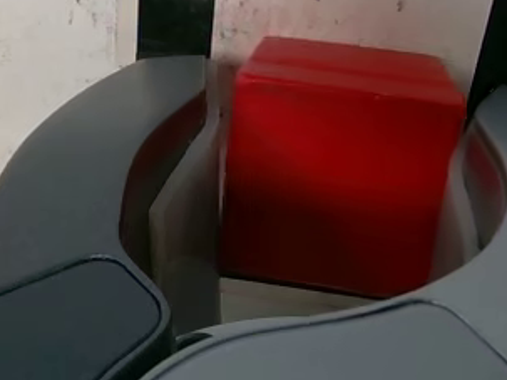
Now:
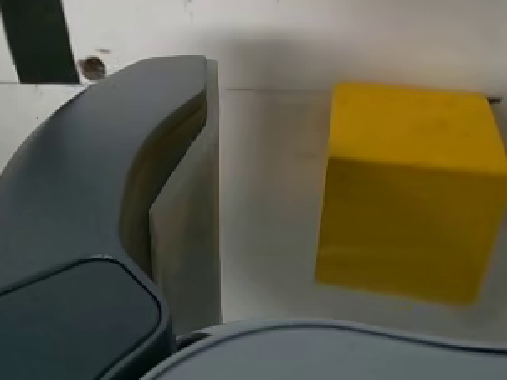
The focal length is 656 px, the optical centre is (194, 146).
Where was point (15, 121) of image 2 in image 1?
out of view
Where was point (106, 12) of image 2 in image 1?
out of view
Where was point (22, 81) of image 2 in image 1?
out of view
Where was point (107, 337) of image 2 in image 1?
on the gripper
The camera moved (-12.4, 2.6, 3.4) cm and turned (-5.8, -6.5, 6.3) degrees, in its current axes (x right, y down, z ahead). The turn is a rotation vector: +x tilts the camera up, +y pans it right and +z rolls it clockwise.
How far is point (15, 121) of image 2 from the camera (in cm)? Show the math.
Match in image 1: out of view, so can't triangulate
Depth by eye ≈ 20.3 cm
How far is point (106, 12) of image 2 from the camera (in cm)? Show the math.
Match in image 1: out of view, so can't triangulate
Depth by eye ≈ 17.7 cm
